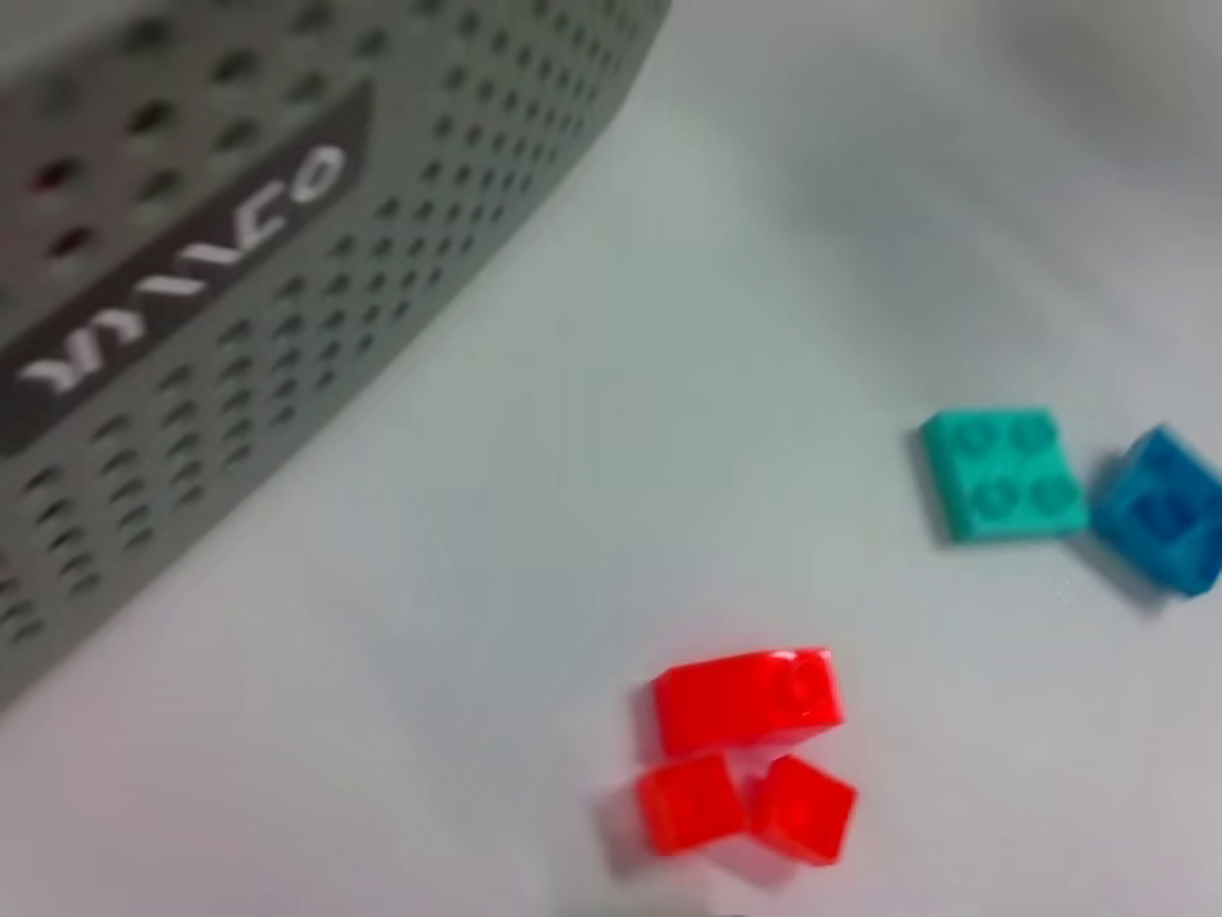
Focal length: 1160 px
(1) Going by the image alone, is the grey perforated storage bin at (252,190) on the right or the left of the teal block at (1007,486)?
Solution: left
(2) To end up at the grey perforated storage bin at (252,190), should the blue block at (1156,514) be nudged left or right?
Solution: left
(3) Is the teal block at (1007,486) narrow enough for fingers limited to a 6cm opening?
Solution: yes
(4) To put the grey perforated storage bin at (252,190) at the teal block at (1007,486), which way in the frame must it move? Answer with up or down.
Solution: down
(5) Would you say the teal block at (1007,486) is farther from the viewer than the grey perforated storage bin at (252,190), or closer to the viewer?
Solution: farther
(6) I need the image direction: is the blue block at (1156,514) up or down from the grey perforated storage bin at (252,190) in this shot?
Solution: down
